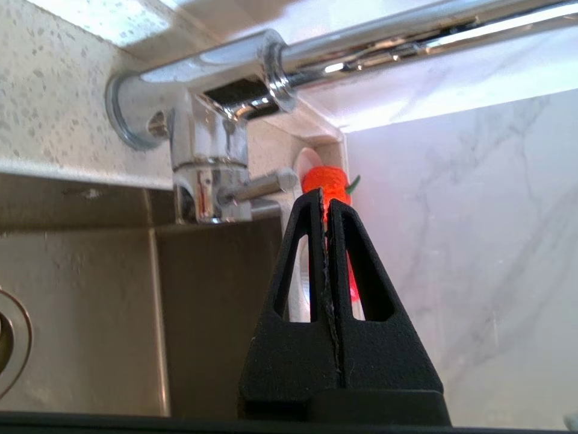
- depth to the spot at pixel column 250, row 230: 53.3 centimetres
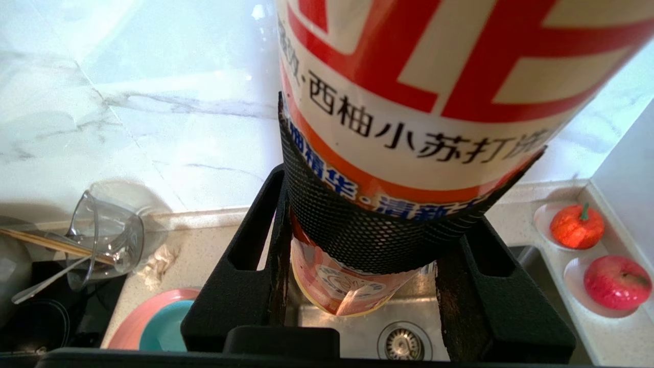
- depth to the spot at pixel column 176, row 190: 65.2 centimetres
